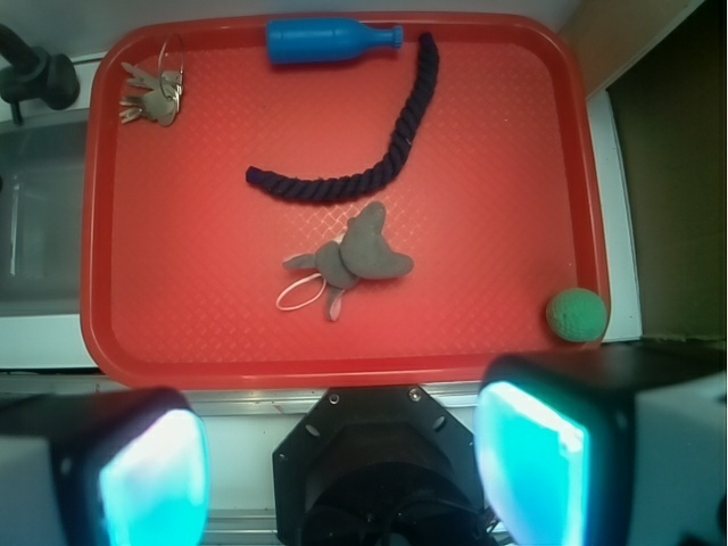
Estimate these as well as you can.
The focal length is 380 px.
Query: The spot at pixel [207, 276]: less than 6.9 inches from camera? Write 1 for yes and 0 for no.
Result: 0
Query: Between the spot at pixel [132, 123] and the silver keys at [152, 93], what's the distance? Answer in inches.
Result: Roughly 1.2 inches
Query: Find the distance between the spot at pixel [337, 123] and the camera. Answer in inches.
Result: Roughly 11.8 inches
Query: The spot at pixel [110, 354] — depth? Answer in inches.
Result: Roughly 10.7 inches
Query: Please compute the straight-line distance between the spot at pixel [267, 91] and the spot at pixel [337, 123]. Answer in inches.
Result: Roughly 2.5 inches
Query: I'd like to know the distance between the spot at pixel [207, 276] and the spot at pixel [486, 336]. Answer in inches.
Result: Roughly 8.6 inches
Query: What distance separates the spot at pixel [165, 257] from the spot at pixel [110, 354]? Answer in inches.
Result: Roughly 3.2 inches
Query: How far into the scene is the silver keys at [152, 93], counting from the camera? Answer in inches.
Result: Roughly 11.6 inches
